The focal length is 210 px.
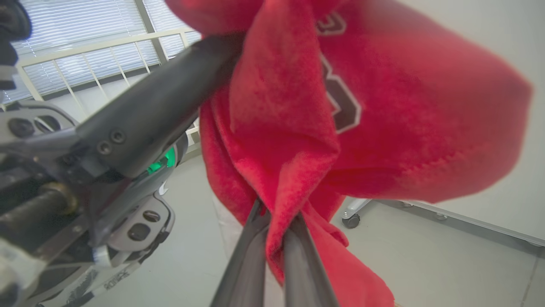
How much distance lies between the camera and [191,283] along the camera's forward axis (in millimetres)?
565

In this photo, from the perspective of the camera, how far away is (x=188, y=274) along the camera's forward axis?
0.58m
